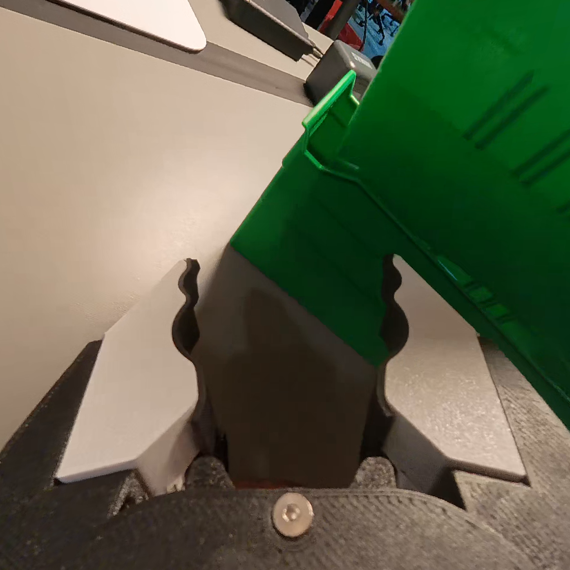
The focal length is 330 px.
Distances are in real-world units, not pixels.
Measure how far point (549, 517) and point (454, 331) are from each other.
My estimate is 0.046 m.
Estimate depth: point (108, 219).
0.181 m or so.
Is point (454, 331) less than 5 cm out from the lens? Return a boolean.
False
